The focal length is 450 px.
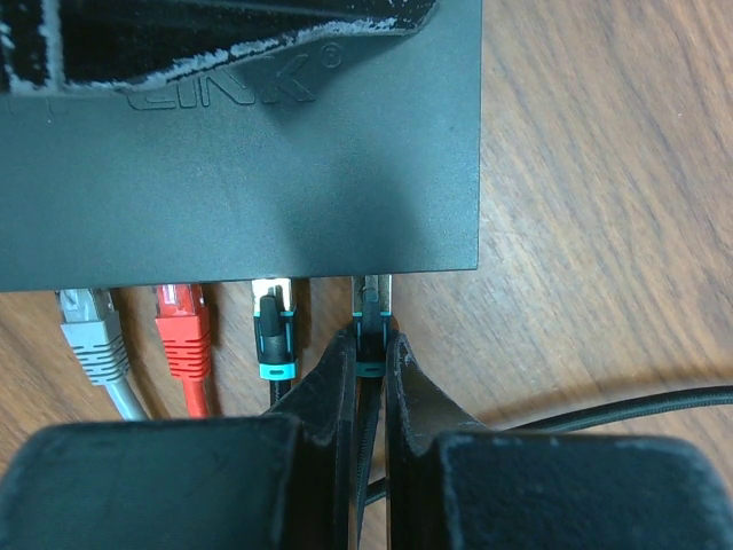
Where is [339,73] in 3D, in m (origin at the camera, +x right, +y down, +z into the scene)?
(-0.009, -0.050, 0.107)

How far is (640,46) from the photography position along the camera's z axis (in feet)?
0.417

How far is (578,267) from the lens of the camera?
0.146 m

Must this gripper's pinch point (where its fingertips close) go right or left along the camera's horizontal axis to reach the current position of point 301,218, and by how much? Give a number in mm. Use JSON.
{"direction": "left", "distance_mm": 18}

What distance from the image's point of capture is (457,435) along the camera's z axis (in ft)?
0.110

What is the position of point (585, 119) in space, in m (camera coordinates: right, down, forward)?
(0.062, -0.048, 0.133)

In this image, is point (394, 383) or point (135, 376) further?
point (135, 376)

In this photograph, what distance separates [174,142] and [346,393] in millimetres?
75

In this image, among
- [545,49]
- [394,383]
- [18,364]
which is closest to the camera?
[394,383]

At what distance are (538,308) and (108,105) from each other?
0.137 m

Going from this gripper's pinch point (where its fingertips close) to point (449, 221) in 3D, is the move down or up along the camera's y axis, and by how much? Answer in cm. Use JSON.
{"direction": "up", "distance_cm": 3.3}

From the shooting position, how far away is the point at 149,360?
15.3cm

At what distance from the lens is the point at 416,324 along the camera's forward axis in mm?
150

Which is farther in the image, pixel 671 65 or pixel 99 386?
pixel 99 386

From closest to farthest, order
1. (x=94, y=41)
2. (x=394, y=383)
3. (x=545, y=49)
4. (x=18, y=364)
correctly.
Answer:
(x=94, y=41) → (x=394, y=383) → (x=545, y=49) → (x=18, y=364)

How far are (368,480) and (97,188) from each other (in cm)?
12.2

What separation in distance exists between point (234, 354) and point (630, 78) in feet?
0.491

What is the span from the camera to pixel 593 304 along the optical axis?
0.490 ft

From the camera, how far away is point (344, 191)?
0.114 meters

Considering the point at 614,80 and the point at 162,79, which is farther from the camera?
the point at 614,80

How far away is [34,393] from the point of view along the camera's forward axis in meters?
0.156

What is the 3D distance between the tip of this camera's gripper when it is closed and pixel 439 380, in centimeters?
3.0

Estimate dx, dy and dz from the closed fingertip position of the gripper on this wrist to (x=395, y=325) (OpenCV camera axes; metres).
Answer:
(0.008, -0.003, 0.000)

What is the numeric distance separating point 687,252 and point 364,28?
0.124m

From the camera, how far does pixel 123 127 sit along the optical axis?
111 mm

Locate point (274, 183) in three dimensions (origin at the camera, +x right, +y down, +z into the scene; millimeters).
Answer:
(-26, -25, 114)

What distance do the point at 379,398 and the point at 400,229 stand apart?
5.6 centimetres
